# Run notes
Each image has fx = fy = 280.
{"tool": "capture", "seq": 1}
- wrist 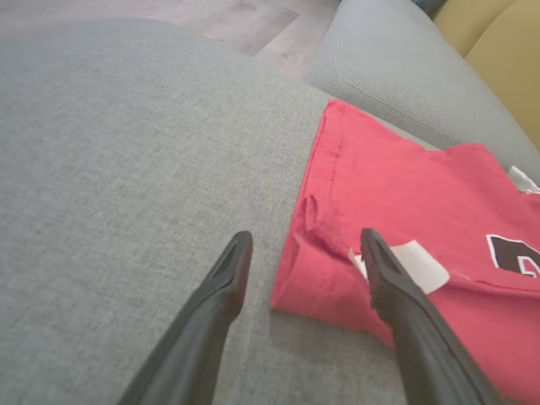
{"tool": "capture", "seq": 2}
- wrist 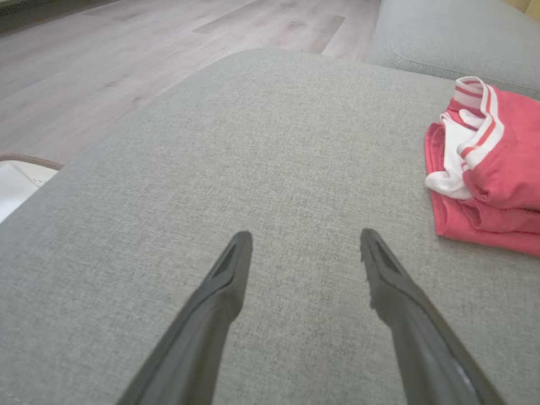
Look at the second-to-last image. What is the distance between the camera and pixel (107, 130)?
The depth is 0.160 meters.
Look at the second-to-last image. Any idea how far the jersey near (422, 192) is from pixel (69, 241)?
It's about 0.216 meters.
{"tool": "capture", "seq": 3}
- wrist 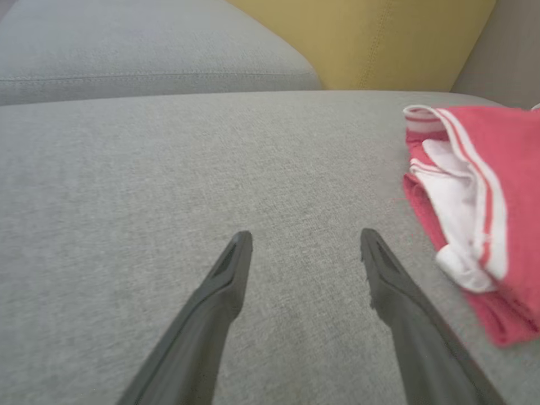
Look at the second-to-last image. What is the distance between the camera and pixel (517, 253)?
Approximately 0.149 meters.
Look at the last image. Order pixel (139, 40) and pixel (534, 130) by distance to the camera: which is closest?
The nearer one is pixel (534, 130).
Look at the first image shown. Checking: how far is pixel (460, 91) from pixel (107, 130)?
0.650 meters or so.
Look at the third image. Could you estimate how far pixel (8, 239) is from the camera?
Pixel (8, 239) sits about 0.137 meters away.
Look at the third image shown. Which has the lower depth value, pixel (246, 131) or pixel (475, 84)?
Pixel (246, 131) is in front.
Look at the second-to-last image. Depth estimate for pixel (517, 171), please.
Pixel (517, 171) sits about 0.139 meters away.
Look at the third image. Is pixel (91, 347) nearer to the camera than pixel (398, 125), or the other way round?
Pixel (91, 347) is closer to the camera.
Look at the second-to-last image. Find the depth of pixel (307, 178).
0.199 meters from the camera.
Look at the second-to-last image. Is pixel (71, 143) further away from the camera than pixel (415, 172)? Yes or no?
yes
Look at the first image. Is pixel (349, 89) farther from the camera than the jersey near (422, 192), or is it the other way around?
Pixel (349, 89) lies farther out.
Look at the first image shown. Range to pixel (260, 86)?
About 0.254 meters.
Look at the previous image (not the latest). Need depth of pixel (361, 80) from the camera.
It's roughly 0.321 meters from the lens.
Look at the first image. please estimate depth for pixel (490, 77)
Estimated at 0.927 meters.
